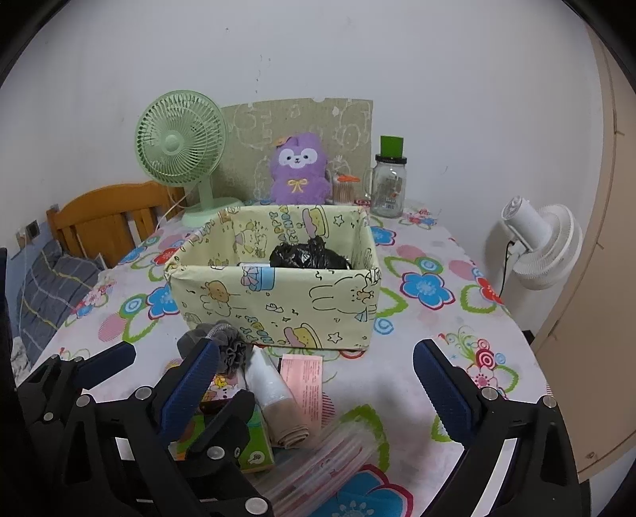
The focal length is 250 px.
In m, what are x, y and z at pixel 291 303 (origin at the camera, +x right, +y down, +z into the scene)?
(-0.020, 0.026, 0.201)

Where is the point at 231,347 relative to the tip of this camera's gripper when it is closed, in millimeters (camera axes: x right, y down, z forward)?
(-68, 22, 49)

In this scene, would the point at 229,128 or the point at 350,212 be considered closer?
the point at 350,212

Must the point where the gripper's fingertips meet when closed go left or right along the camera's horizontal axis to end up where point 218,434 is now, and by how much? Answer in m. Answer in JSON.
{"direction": "left", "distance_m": 0.041}

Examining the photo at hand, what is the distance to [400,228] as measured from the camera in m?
0.490

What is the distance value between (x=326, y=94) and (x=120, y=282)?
24.94 inches

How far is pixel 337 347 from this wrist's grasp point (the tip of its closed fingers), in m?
0.112

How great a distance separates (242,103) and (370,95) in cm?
33.8

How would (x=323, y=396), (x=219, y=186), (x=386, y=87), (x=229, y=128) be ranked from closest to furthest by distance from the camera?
1. (x=323, y=396)
2. (x=386, y=87)
3. (x=229, y=128)
4. (x=219, y=186)

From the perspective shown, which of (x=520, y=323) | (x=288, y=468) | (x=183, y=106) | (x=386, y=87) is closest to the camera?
(x=288, y=468)

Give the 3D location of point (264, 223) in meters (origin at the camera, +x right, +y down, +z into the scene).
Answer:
(-0.069, -0.066, 0.321)

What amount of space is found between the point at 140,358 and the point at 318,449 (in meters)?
0.223

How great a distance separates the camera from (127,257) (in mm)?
420

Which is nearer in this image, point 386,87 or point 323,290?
point 323,290

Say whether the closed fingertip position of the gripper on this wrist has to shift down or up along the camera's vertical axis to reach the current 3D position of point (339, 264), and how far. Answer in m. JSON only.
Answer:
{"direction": "up", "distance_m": 0.046}

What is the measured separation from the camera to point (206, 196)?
548 mm

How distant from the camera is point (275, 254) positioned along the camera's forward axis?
11.83 inches

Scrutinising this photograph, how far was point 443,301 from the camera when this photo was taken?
297mm

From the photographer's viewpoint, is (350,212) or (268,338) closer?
(268,338)

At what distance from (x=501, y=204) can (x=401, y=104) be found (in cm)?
45.9

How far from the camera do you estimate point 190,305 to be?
8.34 inches

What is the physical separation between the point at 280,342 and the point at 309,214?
0.166 metres

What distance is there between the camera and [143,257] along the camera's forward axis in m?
0.418

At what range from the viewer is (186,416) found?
0.075 meters

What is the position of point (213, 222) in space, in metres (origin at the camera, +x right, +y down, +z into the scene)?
(-0.130, -0.064, 0.288)

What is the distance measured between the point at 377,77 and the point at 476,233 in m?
0.570

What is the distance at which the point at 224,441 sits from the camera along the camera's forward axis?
7.8 cm
